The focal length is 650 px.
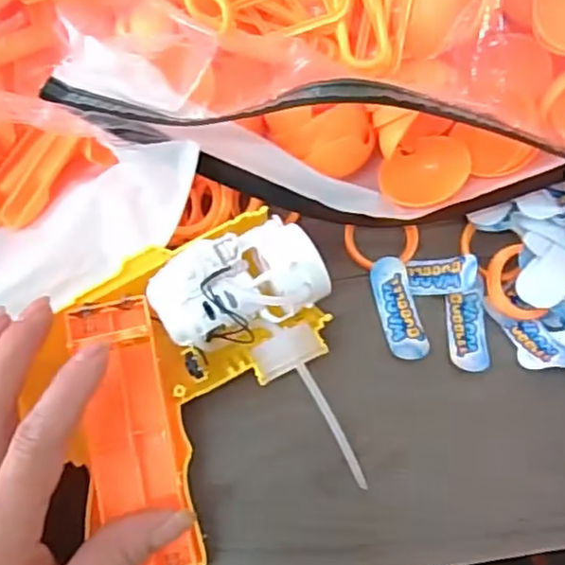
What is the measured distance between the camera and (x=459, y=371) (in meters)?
0.293

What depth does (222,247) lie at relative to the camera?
0.895ft

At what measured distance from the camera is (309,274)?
0.262 m

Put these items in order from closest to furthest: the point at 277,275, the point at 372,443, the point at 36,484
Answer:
the point at 36,484
the point at 277,275
the point at 372,443

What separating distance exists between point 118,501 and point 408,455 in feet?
0.409

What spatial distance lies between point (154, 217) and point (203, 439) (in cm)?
9.9

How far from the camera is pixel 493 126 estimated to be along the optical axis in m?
0.257

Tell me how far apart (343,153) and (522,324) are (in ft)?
0.375

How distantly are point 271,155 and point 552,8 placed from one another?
0.439ft

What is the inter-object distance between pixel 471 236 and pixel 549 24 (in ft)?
0.317

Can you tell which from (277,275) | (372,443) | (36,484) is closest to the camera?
(36,484)

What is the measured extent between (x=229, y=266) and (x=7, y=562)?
131 mm

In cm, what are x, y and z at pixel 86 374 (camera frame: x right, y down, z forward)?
(-7.1, 3.3, 23.6)

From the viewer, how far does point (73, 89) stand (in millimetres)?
266

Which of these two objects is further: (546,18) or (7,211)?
(7,211)

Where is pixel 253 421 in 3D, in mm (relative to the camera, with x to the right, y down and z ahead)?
(-13, 61, 285)

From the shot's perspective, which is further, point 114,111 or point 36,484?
point 114,111

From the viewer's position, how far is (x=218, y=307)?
0.261 metres

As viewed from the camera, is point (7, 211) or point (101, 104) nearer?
point (101, 104)

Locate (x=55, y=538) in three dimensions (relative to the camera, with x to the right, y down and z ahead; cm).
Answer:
(-8.3, 9.4, 23.9)

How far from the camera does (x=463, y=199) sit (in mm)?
303

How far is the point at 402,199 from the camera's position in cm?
31.1

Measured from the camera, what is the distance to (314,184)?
29.4 centimetres
